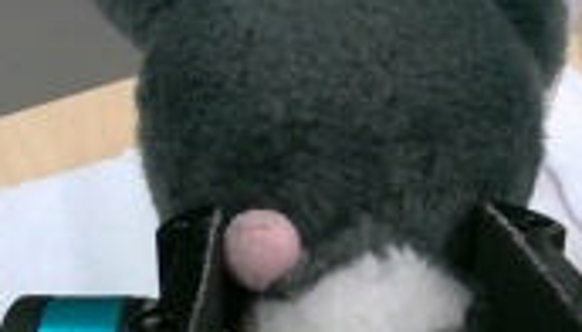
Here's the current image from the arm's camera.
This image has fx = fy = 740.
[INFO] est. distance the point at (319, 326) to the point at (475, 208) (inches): 1
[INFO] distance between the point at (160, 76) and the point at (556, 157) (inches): 13
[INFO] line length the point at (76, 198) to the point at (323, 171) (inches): 13
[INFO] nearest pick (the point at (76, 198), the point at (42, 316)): point at (42, 316)
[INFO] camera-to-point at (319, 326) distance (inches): 4
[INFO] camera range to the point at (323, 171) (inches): 4
